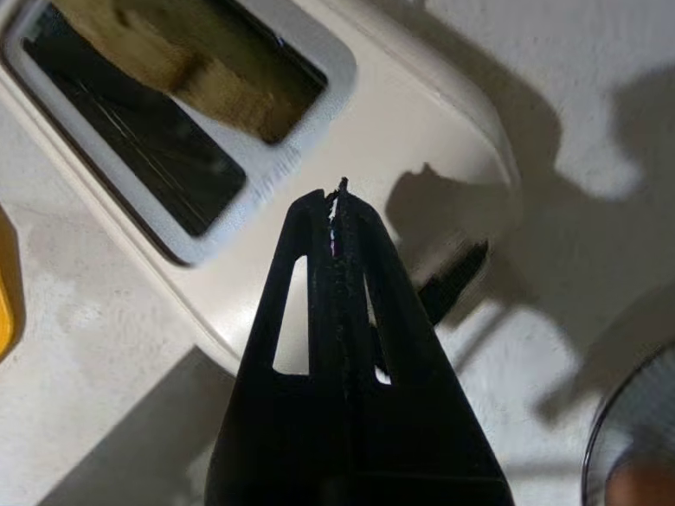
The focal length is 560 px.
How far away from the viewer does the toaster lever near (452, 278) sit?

18.2 cm

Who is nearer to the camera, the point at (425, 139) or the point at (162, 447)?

The point at (425, 139)

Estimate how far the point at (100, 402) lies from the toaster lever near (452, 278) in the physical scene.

30.5 cm

